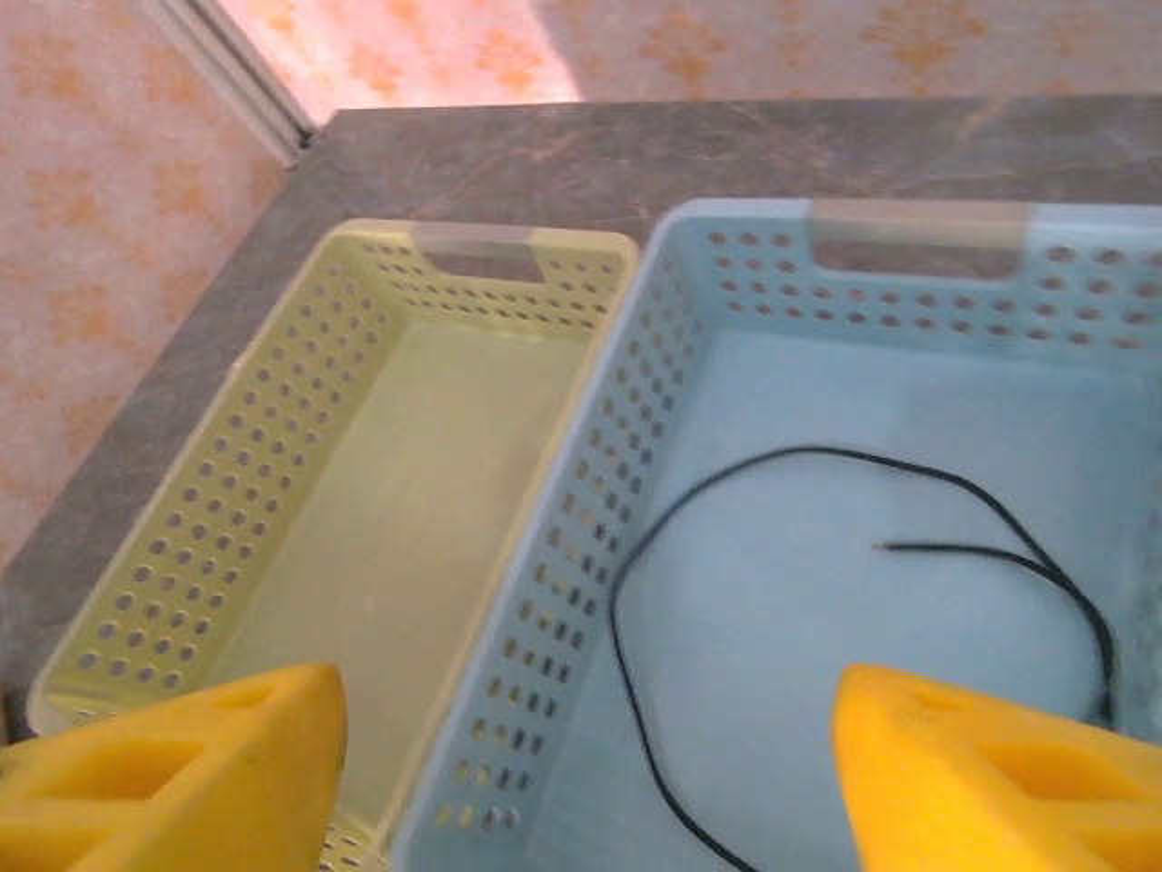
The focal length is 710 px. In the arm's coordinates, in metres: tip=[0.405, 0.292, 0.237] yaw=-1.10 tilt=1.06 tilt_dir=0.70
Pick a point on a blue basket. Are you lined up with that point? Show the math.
Blue basket: pixel (1019, 382)
Where the gripper would land, going straight down: (805, 810)
Gap right in the picture ≈ 0.118 m
Gap up in the picture ≈ 0.161 m
Picture right, in the arm's axes = (cos(yaw), sin(yaw)) = (cos(-1.10), sin(-1.10)) = (0.454, -0.891)
Picture up, in the arm's axes = (-sin(yaw), cos(yaw)) = (0.891, 0.454)
Move = gap right × picture right + gap up × picture up = 0.118 × (0.454, -0.891) + 0.161 × (0.891, 0.454) = (0.197, -0.032) m
New position = tip + move = (0.405, 0.292) + (0.197, -0.032) = (0.602, 0.260) m
Length of the move = √(0.197² + (-0.032)²) = 0.200 m
Lined up (within 0.02 m)? 0.200 ≥ 0.02, so no
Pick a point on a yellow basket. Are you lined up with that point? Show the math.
Yellow basket: pixel (333, 518)
Where the gripper would land, going straight down: (805, 810)
Gap right in the picture ≈ -0.242 m
Gap up in the picture ≈ 0.157 m
Picture right, in the arm's axes = (cos(yaw), sin(yaw)) = (cos(-1.10), sin(-1.10)) = (0.454, -0.891)
Picture up, in the arm's axes = (-sin(yaw), cos(yaw)) = (0.891, 0.454)
Move = gap right × picture right + gap up × picture up = -0.242 × (0.454, -0.891) + 0.157 × (0.891, 0.454) = (0.030, 0.287) m
New position = tip + move = (0.405, 0.292) + (0.030, 0.287) = (0.435, 0.579) m
Length of the move = √(0.030² + 0.287²) = 0.289 m
Lined up (within 0.02 m)? 0.289 ≥ 0.02, so no
